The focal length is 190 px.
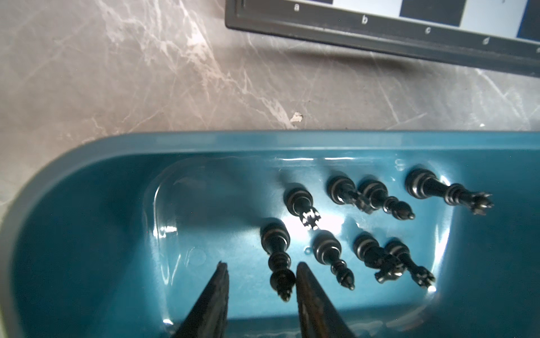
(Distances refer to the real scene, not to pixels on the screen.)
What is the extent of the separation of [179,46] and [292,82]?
6.8cm

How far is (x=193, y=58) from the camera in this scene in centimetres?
11.0

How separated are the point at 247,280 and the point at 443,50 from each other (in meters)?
0.178

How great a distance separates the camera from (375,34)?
9.7 centimetres

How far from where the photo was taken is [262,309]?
0.473 ft

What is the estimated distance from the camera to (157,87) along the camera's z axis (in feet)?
0.365

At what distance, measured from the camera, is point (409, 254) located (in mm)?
137

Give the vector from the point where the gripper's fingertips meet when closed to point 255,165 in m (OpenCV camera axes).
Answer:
(-0.005, -0.051, 0.027)

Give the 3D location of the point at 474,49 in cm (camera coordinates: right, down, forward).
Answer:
(11.5, -5.9, 10.3)

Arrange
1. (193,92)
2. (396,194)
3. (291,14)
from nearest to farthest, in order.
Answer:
(291,14)
(193,92)
(396,194)

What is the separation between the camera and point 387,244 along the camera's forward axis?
144mm

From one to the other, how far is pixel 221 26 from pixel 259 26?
30mm

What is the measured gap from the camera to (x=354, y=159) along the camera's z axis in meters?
0.127

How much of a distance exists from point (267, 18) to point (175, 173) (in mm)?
93

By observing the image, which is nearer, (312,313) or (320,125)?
(312,313)

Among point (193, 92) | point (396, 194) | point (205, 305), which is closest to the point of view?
point (205, 305)

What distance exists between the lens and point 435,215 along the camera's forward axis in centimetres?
14.3

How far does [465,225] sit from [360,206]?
9.8 centimetres

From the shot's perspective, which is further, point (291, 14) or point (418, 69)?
point (418, 69)

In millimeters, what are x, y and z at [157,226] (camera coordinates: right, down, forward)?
(-68, 37, 122)

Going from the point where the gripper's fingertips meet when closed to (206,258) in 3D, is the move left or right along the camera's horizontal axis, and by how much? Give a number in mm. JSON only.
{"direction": "left", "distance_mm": 38}

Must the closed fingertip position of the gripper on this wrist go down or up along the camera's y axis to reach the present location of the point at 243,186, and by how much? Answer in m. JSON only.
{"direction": "up", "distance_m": 0.038}

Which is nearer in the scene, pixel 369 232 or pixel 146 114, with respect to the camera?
pixel 146 114

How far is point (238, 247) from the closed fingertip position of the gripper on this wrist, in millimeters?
41

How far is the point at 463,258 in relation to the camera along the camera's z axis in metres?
0.139

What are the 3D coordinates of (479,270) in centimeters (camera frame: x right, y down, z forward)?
(14.9, 6.7, 13.0)

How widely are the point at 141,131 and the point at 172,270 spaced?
88 mm
